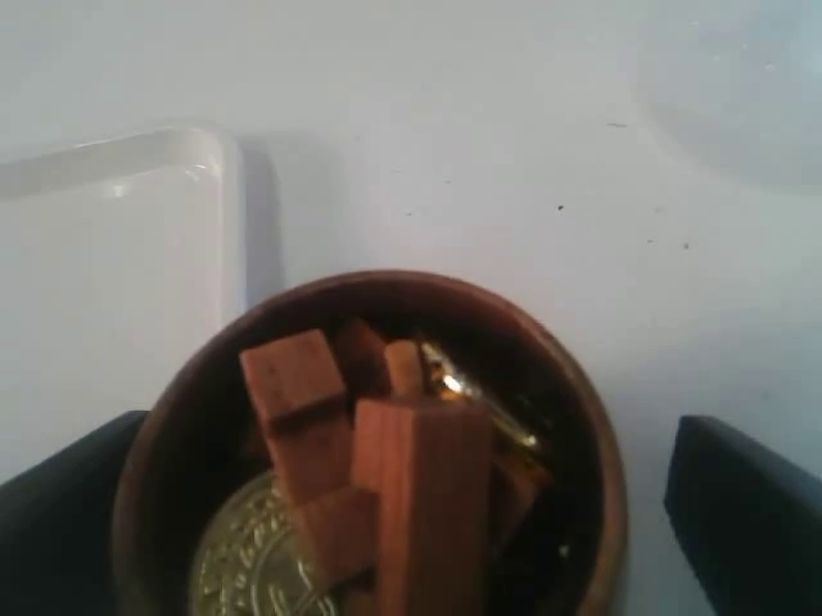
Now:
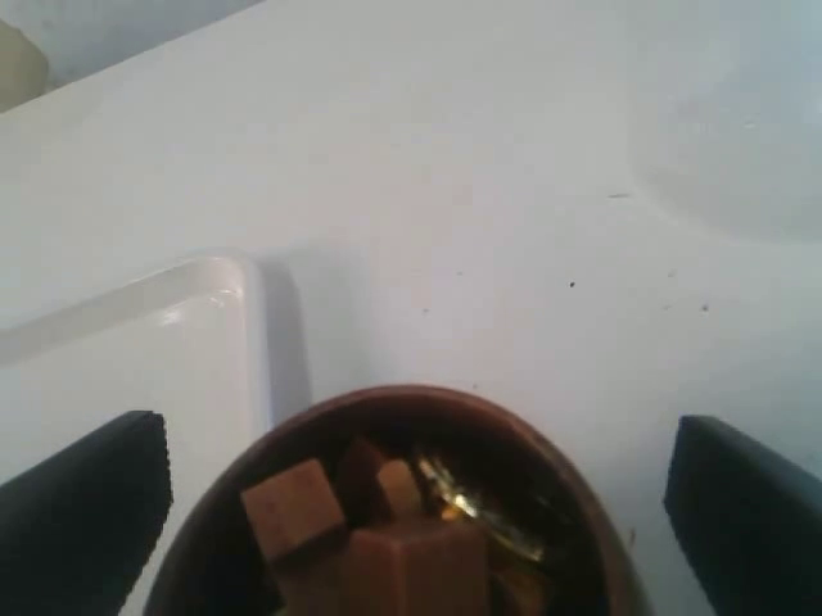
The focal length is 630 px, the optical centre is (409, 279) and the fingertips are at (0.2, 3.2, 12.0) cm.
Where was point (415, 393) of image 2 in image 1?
[423, 280]
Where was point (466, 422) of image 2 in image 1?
[470, 314]
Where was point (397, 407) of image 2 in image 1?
[400, 292]
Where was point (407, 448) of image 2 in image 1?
[407, 333]
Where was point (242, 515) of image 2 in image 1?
[236, 376]
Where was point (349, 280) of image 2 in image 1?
[333, 172]
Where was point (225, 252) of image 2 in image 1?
[204, 124]
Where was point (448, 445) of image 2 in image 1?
[447, 335]
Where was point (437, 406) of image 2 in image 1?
[443, 295]
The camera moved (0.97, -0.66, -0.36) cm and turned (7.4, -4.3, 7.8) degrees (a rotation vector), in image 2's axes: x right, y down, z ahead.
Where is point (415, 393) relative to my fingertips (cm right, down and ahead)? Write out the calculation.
Same point in image 1: (423, 280)
Lens distortion: small
Without the rotation = (423, 280) rotated by (-7.4, 4.3, -7.8) degrees = (476, 357)
Disparity in x = 476 - 415 = 61 px
Pixels from centre = 476 - 409 = 67 px
Depth = (focal length * move right - pixels from centre * move ahead) / disparity = (630 * 0.97 - 67 * (-0.36)) / 61 = (611.1 - (-24.12)) / 61 = 635.22 / 61 = 10.4 cm
Right of the camera = (x - centre x) * depth / focal length = (415 - 409) * 10.4 / 630 = 0.1 cm
Down from the camera = (y - centre y) * depth / focal length = (393 - 279) * 10.4 / 630 = 1.9 cm
From the fingertips = (right, down, depth) - fingertips = (0.1, 1.9, 10.4) - (0.2, 3.2, 12.0) = (-0.1, -1.3, -1.6) cm
Is that point where the fingertips would close? maybe
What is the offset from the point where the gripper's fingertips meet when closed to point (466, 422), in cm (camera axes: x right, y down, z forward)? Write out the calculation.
Same point in image 1: (470, 314)
Lens distortion: small
Without the rotation = (470, 314) rotated by (-7.4, 4.3, -7.8) degrees = (529, 385)
Disparity in x = 529 - 466 = 63 px
Pixels from centre = 529 - 409 = 120 px
Depth = (focal length * move right - pixels from centre * move ahead) / disparity = (630 * 0.97 - 120 * (-0.36)) / 63 = (611.1 - (-43.2)) / 63 = 654.3 / 63 = 10.4 cm
Right of the camera = (x - centre x) * depth / focal length = (466 - 409) * 10.4 / 630 = 0.9 cm
Down from the camera = (y - centre y) * depth / focal length = (422 - 279) * 10.4 / 630 = 2.4 cm
From the fingertips = (right, down, depth) - fingertips = (0.9, 2.4, 10.4) - (0.2, 3.2, 12.0) = (0.7, -0.8, -1.6) cm
Is that point where the fingertips would close? maybe
